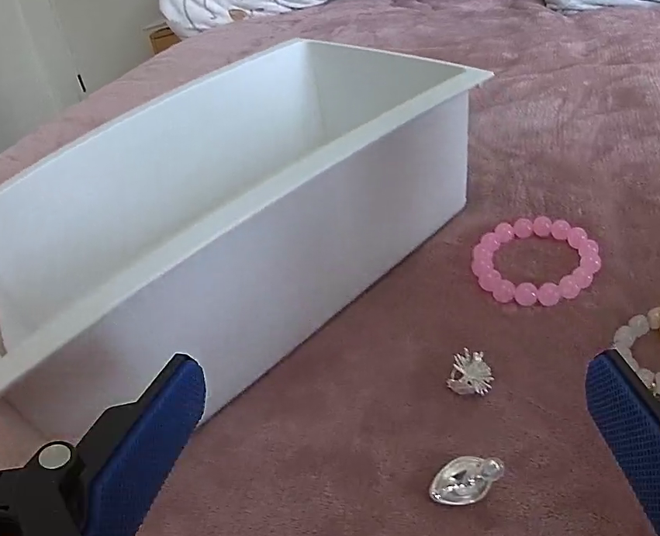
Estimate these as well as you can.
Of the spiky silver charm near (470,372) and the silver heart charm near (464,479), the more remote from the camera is the spiky silver charm.
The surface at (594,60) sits 423mm from the camera.
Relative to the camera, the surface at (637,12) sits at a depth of 512mm.
